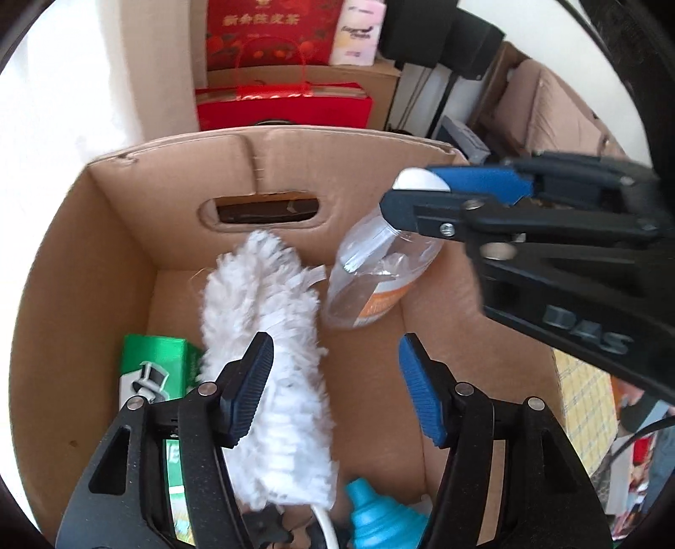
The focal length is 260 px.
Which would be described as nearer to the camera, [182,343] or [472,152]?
[182,343]

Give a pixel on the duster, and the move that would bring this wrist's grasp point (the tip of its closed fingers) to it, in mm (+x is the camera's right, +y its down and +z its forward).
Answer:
[294,352], offset (-25, 14, 22)

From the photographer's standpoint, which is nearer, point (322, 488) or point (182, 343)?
point (322, 488)

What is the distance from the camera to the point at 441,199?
0.281 feet

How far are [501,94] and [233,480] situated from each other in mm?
1205

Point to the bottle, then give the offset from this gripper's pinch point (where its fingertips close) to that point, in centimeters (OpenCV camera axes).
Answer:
(371, 275), offset (2.0, -3.3, 0.7)

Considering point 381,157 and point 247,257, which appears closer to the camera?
point 381,157

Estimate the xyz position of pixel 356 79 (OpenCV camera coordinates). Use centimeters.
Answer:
(4.1, -36.6, 39.5)

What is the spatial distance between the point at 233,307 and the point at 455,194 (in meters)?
0.148

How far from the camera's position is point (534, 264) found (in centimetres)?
4.2

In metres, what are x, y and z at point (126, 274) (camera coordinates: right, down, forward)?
(-0.169, 0.002, 0.162)

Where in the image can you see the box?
(85, 270)

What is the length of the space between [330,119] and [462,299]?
364 millimetres

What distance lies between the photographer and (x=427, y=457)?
16.5 centimetres

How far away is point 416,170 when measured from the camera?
115mm

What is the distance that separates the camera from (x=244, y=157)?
0.134m

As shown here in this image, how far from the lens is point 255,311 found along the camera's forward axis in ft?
0.546

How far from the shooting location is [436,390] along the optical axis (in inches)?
3.10

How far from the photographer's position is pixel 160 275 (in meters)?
0.215

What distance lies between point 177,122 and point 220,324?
19.5 cm
